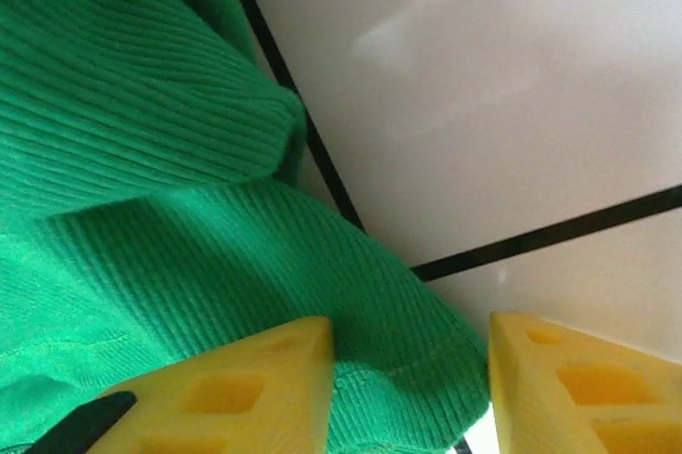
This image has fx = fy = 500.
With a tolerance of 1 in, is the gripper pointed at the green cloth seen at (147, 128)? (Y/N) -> N.
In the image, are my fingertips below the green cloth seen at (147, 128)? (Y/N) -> Y.
